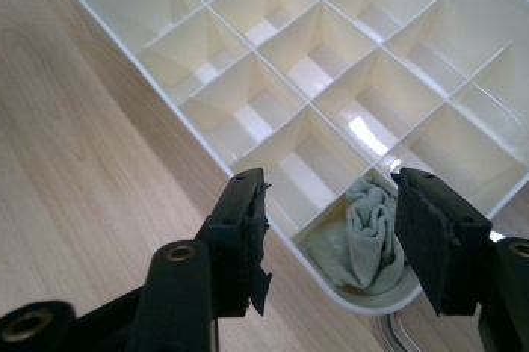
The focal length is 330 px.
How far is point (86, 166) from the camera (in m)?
0.26
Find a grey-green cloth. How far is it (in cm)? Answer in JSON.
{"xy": [354, 248], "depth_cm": 18.2}
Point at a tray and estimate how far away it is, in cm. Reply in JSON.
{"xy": [328, 86], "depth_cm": 22.4}
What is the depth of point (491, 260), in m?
0.07
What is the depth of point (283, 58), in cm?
25.8
